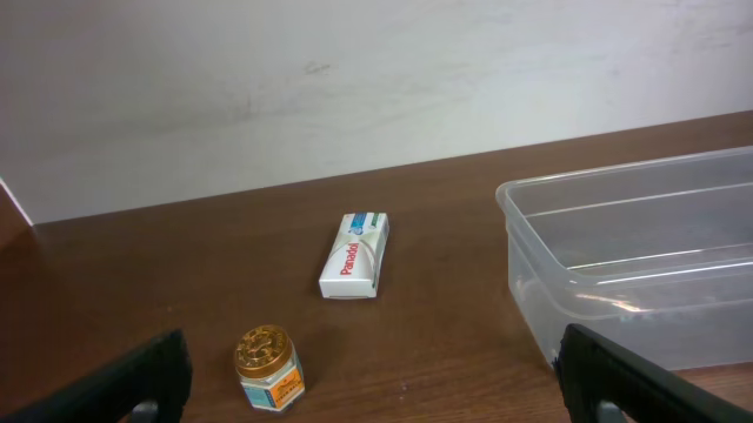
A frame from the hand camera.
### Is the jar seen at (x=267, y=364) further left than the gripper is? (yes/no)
Yes

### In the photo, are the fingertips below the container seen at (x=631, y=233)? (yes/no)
Yes

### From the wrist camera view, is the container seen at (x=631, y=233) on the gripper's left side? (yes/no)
No

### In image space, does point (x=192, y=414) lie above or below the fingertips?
Below

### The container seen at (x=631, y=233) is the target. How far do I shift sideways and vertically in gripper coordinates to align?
Right 22.8 cm, down 9.5 cm

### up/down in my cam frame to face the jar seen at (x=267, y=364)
Down

